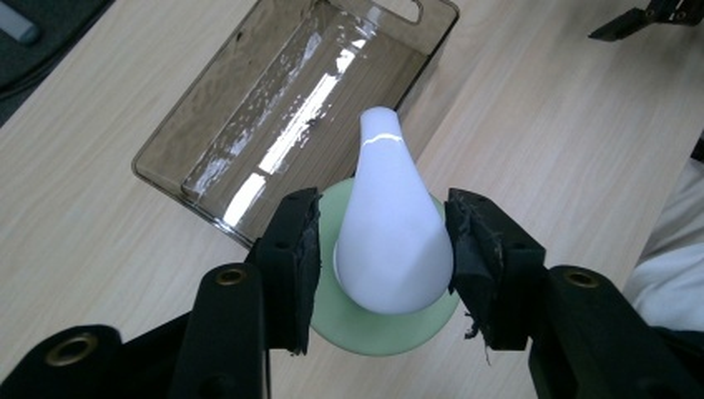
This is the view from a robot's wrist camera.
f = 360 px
Looking at this photo, is the point at (x=440, y=83) or the point at (x=185, y=142) farther from where the picture was taken?
Answer: The point at (x=440, y=83).
Please report the distance between the lens and the point at (x=311, y=45).
Answer: About 14.9 inches.
How much distance lies between the point at (x=440, y=83) and the point at (x=628, y=187), point to point?
Answer: About 8.2 inches.
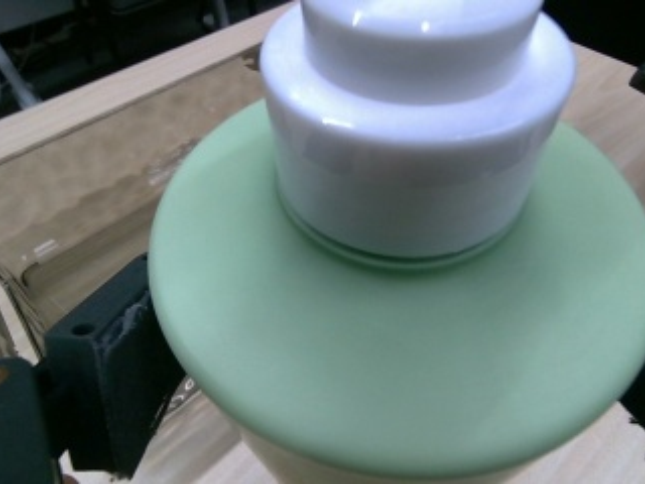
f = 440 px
Looking at this photo, is the point at (x=113, y=170) or the point at (x=295, y=299) farther from where the picture was taken?
Answer: The point at (x=113, y=170).
Please report the distance between the lens and the point at (x=93, y=321).
Answer: About 2.6 inches.
How much distance lies between the point at (x=119, y=359) and the point at (x=115, y=101), point to point?
Answer: About 16.3 inches.
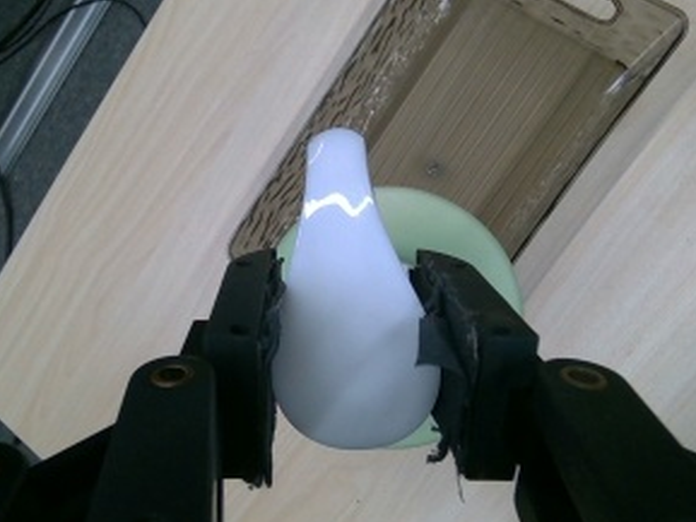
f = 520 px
Looking at this photo, is the point at (x=326, y=289) or the point at (x=677, y=102) farther from where the picture was taken?
Answer: The point at (x=677, y=102).
Please report the distance between the lens and the point at (x=649, y=347).
Answer: About 14.8 inches.
How much distance lies between the point at (x=167, y=376) and the point at (x=376, y=333), point to point?
Answer: About 1.5 inches.
